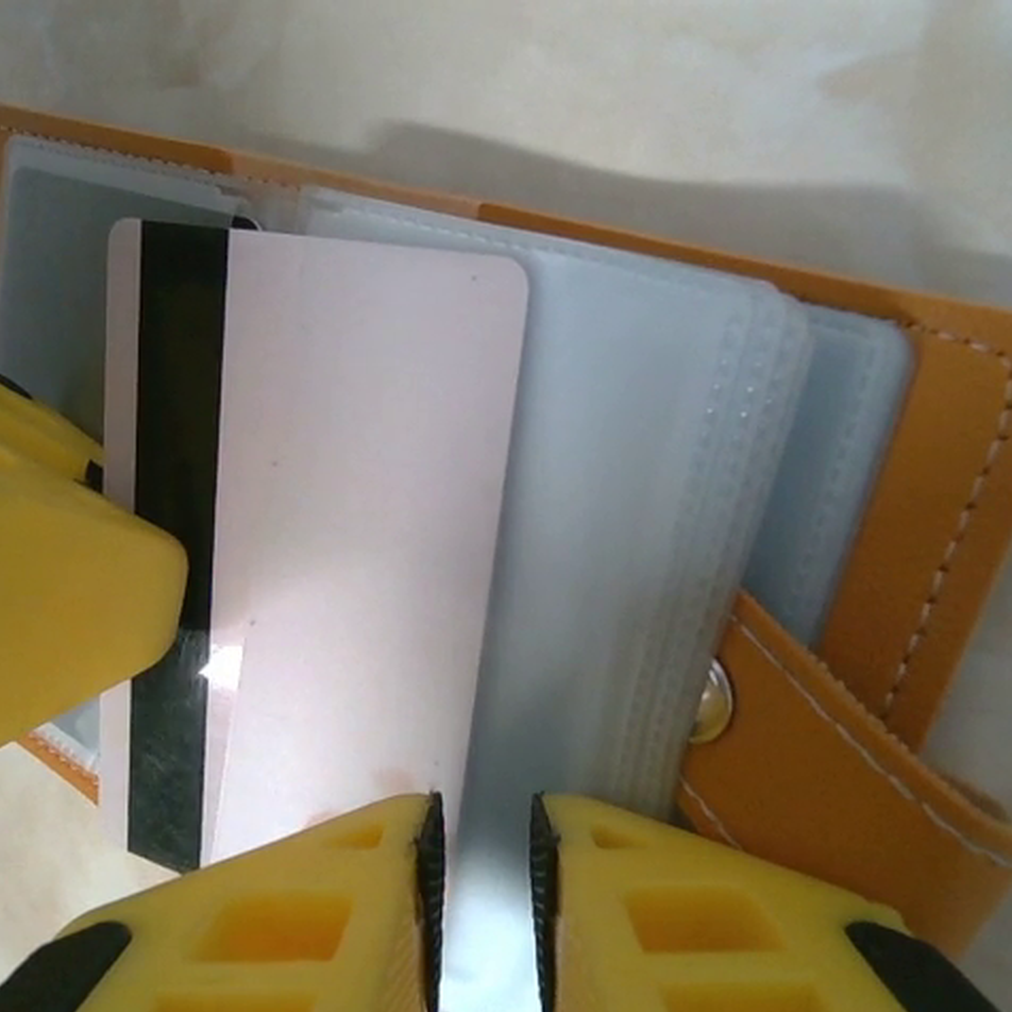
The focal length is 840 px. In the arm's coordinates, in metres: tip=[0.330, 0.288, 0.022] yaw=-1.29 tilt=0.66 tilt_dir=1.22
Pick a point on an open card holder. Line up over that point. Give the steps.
Open card holder: at (964, 468)
Where the gripper would land: (493, 833)
Error right in the image ≈ 0.044 m
Error up in the image ≈ 0.041 m
Image right, in the arm's axes = (cos(yaw), sin(yaw)) = (cos(-1.29), sin(-1.29)) = (0.277, -0.961)
Image up, in the arm's axes = (-sin(yaw), cos(yaw)) = (0.961, 0.277)
Move = error right × image right + error up × image up = 0.044 × (0.277, -0.961) + 0.041 × (0.961, 0.277) = (0.052, -0.031) m
Goal = tip + move = (0.330, 0.288) + (0.052, -0.031) = (0.382, 0.257) m
Length of the move = √(0.052² + (-0.031)²) = 0.061 m
Already lined up (within 0.02 m)? 0.061 ≥ 0.02, so no
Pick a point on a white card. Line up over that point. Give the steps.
White card: at (358, 511)
Where the gripper would land: (493, 833)
Error right in the image ≈ -0.014 m
Error up in the image ≈ 0.036 m
Image right, in the arm's axes = (cos(yaw), sin(yaw)) = (cos(-1.29), sin(-1.29)) = (0.277, -0.961)
Image up, in the arm's axes = (-sin(yaw), cos(yaw)) = (0.961, 0.277)
Move = error right × image right + error up × image up = -0.014 × (0.277, -0.961) + 0.036 × (0.961, 0.277) = (0.031, 0.023) m
Goal = tip + move = (0.330, 0.288) + (0.031, 0.023) = (0.361, 0.311) m
Length of the move = √(0.031² + 0.023²) = 0.039 m
Already lined up (within 0.02 m)? 0.039 ≥ 0.02, so no
